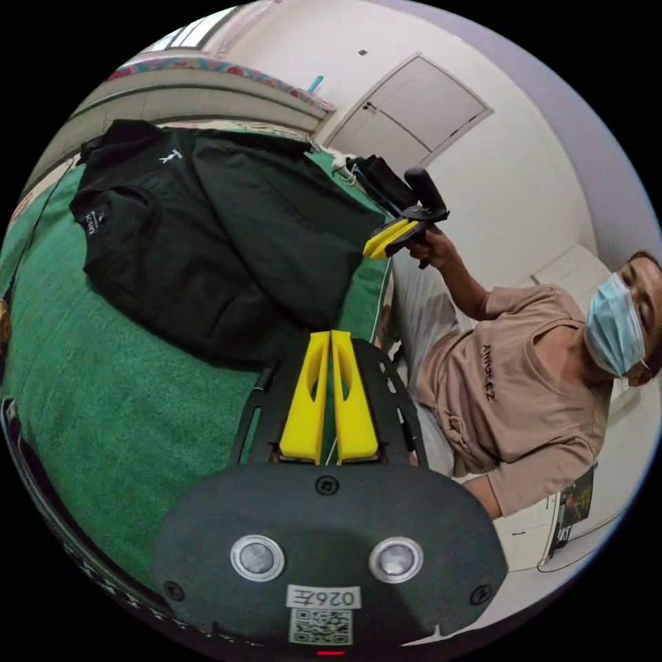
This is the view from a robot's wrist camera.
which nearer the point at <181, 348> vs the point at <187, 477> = point at <187, 477>
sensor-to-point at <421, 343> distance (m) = 0.60
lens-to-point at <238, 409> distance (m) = 0.20
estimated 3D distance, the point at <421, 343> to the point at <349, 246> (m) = 0.38
